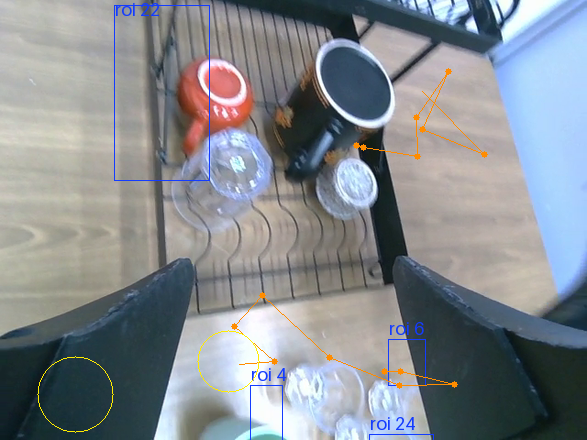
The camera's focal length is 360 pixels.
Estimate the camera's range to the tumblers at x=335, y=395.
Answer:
Approx. 425 mm.
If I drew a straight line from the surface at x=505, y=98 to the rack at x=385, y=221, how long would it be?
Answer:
Approx. 612 mm.
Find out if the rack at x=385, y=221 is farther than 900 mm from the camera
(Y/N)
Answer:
N.
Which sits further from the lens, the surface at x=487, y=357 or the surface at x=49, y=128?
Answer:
The surface at x=49, y=128.
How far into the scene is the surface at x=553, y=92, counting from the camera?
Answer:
Approx. 759 mm.
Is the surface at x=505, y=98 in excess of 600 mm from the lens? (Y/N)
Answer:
Y.
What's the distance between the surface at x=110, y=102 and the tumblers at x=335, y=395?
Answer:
Approx. 425 mm.
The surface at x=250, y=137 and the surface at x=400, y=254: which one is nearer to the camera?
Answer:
The surface at x=250, y=137.
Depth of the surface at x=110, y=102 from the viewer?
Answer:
Approx. 395 mm.
